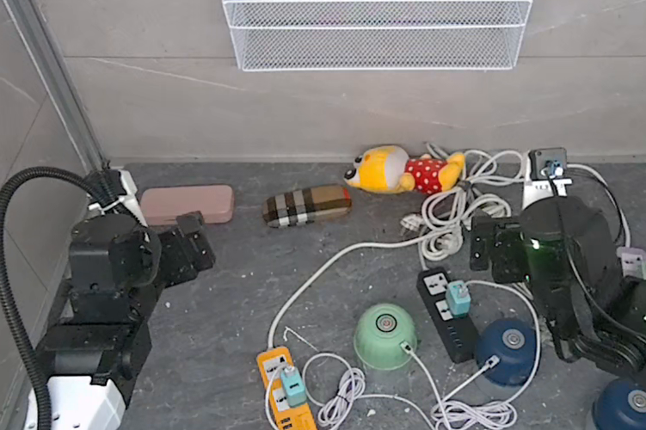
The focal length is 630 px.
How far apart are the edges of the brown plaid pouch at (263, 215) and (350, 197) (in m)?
0.161
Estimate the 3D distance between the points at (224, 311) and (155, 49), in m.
0.467
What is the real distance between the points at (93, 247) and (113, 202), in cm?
10.0
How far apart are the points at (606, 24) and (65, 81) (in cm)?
93.0
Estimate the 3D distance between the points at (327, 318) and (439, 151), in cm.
39.6
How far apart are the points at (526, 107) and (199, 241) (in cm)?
69.7
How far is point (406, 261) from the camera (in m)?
1.085
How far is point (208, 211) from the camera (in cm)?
112.8
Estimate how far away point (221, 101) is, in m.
1.149
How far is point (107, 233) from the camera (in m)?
0.565
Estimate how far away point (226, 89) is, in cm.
113.3
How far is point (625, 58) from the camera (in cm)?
108.8
